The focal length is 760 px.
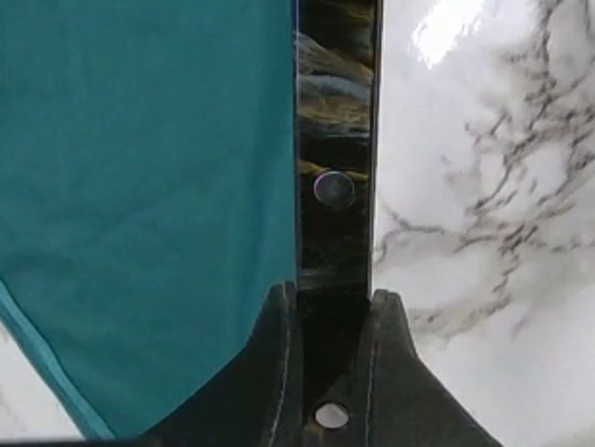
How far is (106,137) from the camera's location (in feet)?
0.944

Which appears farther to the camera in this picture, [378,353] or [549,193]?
[549,193]

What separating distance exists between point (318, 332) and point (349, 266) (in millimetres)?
11

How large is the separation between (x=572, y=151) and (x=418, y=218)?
0.055 meters

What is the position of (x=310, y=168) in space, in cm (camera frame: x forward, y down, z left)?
(11.3, -0.8, -0.2)

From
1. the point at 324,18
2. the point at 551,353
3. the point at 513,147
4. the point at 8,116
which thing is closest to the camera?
the point at 324,18

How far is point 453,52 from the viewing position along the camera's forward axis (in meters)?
0.210

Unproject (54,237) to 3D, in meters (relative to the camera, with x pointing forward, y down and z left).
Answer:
(0.330, 0.006, 0.102)

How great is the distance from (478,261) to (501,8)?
0.080 meters

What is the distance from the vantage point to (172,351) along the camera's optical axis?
0.327 metres

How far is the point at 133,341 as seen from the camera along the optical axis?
1.105 ft

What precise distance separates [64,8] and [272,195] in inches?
3.86

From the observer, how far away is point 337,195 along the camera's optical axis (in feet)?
0.376

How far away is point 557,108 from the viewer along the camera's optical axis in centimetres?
20.3

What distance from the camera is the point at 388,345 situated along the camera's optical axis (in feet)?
0.356

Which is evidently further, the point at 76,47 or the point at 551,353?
the point at 76,47

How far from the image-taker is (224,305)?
0.977 ft

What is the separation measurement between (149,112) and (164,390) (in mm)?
132

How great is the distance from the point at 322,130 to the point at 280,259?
164 millimetres

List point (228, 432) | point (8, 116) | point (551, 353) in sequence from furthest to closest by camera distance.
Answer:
point (8, 116) → point (551, 353) → point (228, 432)

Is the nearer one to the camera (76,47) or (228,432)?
(228,432)

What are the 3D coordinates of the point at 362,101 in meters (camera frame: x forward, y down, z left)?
(0.107, -0.017, -0.009)

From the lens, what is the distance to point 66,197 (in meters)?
0.315
